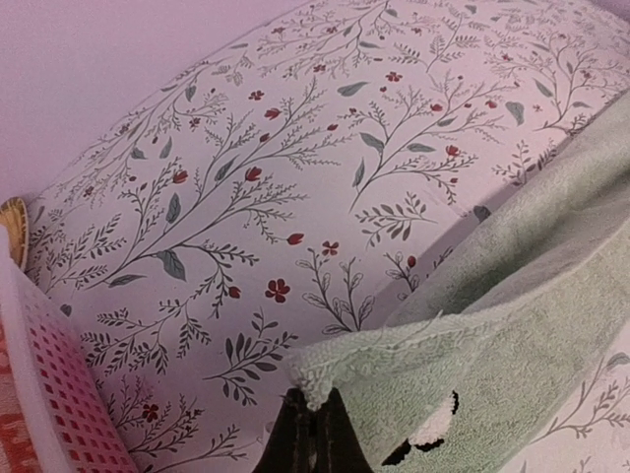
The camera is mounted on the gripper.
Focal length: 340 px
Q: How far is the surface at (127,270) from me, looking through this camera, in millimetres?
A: 253 mm
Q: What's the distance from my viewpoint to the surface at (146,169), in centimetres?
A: 30.7 cm
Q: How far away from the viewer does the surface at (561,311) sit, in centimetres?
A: 17.1 cm
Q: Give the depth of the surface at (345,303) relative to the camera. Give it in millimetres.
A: 209 mm
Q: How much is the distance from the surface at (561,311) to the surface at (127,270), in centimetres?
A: 32.7 cm
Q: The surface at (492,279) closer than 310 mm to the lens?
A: Yes
